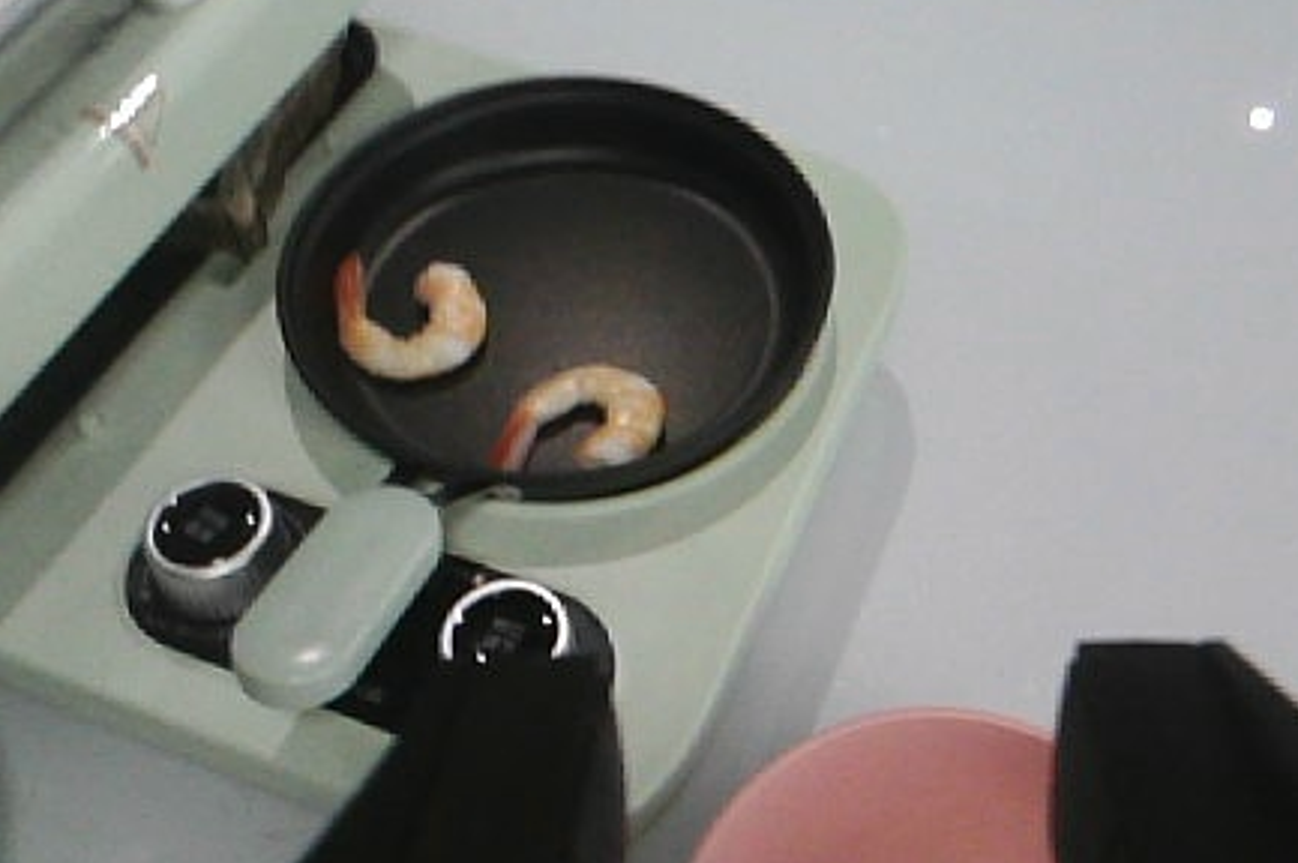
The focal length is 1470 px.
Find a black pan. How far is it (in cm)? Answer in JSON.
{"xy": [637, 232], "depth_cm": 48.5}
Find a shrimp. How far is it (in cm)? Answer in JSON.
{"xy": [448, 337], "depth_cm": 44.2}
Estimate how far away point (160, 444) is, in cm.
41.8
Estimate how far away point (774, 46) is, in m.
0.643
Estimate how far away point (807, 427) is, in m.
0.432
